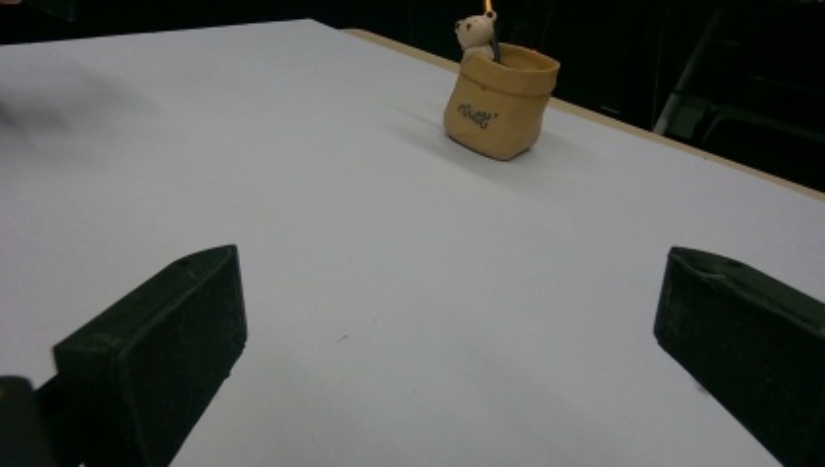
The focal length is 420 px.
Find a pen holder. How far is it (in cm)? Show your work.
Pixel: (493, 111)
Edges: (455, 85), (542, 114)
Size in pixels = √((542 - 455)² + (114 - 85)²) = 92 px
Actual size ≈ 7.5 cm
Depth = focal length · actual size / size in pixels = 420 · 7.5 / 92 = 34.2 cm
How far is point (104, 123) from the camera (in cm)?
34.0
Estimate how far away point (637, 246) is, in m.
0.28
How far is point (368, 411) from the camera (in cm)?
17.2
